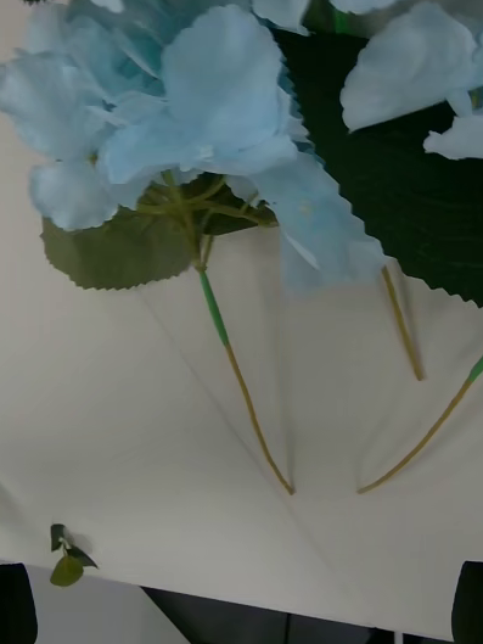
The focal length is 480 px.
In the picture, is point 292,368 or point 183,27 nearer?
point 183,27

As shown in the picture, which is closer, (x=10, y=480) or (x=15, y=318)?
(x=15, y=318)

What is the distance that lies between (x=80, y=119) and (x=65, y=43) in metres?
0.02

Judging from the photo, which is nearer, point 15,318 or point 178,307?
point 178,307

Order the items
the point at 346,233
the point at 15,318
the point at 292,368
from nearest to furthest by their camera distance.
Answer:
the point at 346,233, the point at 292,368, the point at 15,318

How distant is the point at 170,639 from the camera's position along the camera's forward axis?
274.1cm

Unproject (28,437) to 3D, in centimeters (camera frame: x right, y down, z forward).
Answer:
(-23.3, 12.6, 51.2)

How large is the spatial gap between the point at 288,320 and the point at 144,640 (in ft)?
9.89

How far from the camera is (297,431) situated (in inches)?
12.18

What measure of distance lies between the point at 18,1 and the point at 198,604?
9.278ft

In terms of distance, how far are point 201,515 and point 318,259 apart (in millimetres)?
340

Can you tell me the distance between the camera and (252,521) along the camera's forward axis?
395 millimetres

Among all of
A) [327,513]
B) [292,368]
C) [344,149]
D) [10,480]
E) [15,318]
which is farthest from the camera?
[10,480]

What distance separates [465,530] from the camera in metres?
0.29

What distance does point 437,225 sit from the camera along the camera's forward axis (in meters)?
0.14

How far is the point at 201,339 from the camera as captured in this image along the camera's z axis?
0.30m

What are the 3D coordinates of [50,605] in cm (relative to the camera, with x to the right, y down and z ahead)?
(-95.0, 141.1, 228.5)

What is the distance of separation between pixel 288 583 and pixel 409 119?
41.7 centimetres

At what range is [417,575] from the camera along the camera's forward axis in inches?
13.19

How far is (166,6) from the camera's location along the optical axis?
0.14 meters

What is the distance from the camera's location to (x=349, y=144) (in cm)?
13.4

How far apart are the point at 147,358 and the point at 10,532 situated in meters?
0.61

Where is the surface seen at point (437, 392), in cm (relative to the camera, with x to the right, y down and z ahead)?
(10.0, 3.6, 24.5)
